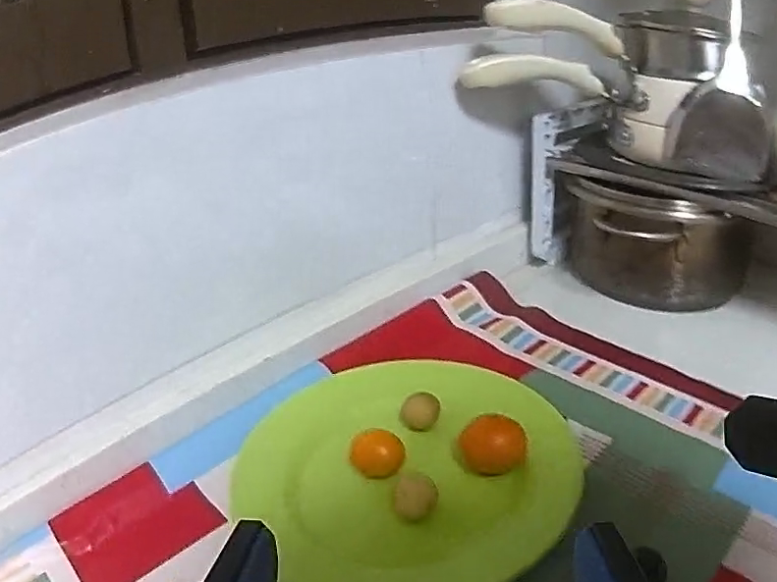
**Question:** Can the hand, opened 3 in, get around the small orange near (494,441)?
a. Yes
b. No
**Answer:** a

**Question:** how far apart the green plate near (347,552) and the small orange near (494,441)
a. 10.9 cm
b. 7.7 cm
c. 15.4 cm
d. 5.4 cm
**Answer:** a

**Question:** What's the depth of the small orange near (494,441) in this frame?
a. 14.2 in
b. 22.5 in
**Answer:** a

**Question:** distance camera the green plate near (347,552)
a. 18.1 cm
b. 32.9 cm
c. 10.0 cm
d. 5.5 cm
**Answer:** b

